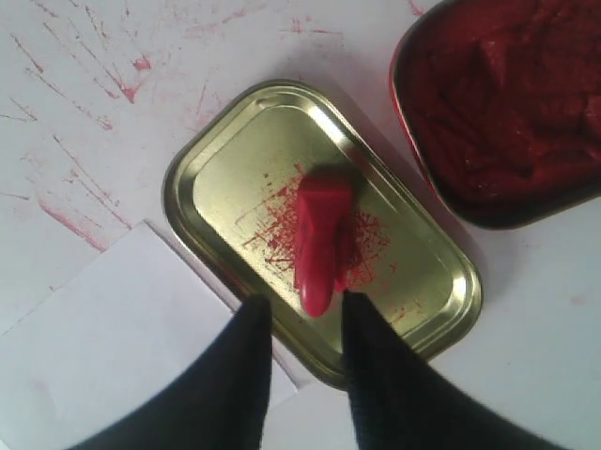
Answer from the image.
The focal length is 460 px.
Range to point <563, 214>? Reply in plain English.
Point <563, 214> has a depth from the camera of 19.0 cm.
Estimate the distance from the camera to point <217, 274>. Reply in plain English.
The z-distance from the camera to point <217, 274> is 21.0 cm.
Of point <179, 419> and point <457, 204>, which one is farther from the camera? Reply in plain English.
Out of point <457, 204> and point <179, 419>, the one further from the camera is point <457, 204>.
From the camera, how far is point <110, 67>? Reply in plain English.
Relative to the camera, point <110, 67> sits at a depth of 18.9 cm.
Quick sanity check: point <75, 187> more than 12 cm out from the camera? Answer yes or no.
yes
